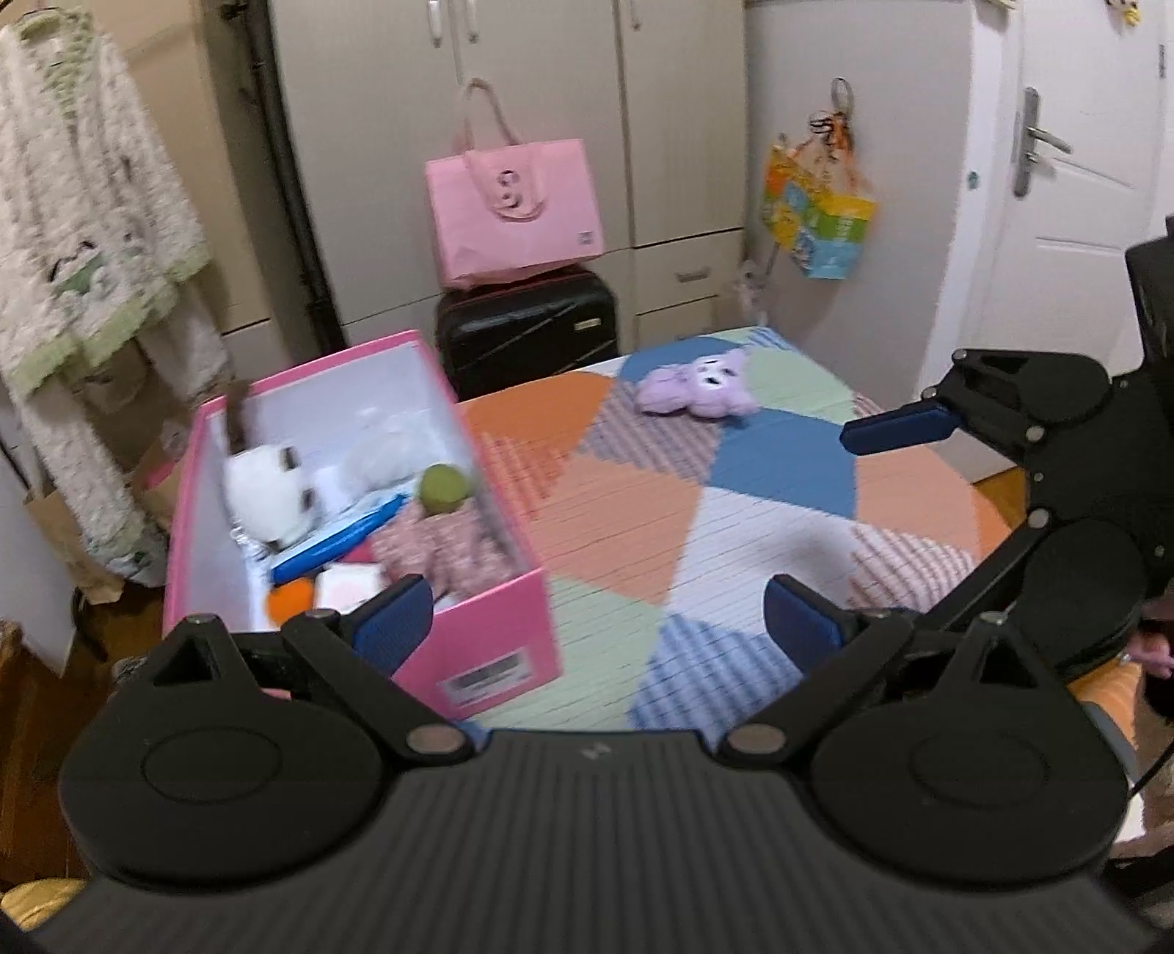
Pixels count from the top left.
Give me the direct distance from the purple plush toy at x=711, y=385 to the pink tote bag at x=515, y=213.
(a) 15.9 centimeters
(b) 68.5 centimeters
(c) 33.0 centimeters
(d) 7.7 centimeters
b
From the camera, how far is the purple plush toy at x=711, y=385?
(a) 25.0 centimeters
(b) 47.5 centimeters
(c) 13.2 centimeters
b
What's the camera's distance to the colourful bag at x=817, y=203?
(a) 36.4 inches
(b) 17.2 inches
a
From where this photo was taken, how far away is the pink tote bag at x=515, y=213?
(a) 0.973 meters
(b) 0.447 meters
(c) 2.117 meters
a
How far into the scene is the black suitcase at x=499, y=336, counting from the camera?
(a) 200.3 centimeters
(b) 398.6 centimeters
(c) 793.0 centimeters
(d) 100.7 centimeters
d
